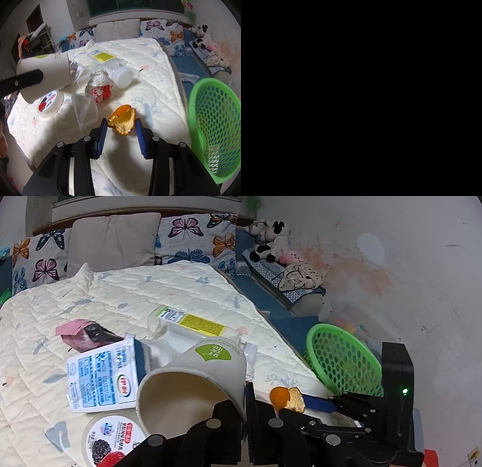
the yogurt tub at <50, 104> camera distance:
18.0 centimeters
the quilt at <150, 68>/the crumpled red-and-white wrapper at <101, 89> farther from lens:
the quilt
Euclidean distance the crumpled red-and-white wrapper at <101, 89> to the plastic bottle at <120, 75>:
4.2 centimeters
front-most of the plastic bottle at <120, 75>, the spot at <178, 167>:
the spot at <178, 167>
